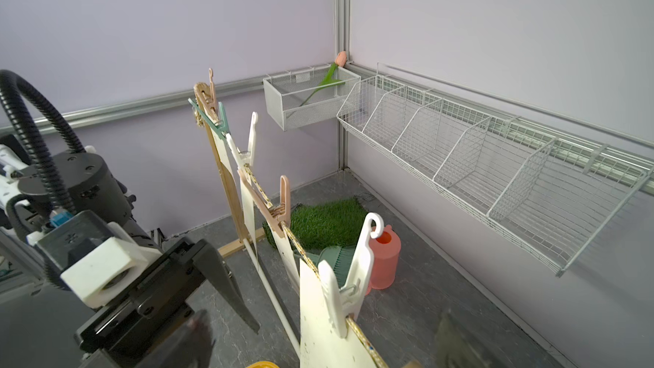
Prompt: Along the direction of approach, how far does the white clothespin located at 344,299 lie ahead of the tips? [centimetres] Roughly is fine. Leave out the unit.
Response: 4

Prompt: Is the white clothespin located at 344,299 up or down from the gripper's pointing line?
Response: down

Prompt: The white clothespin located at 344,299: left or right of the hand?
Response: right

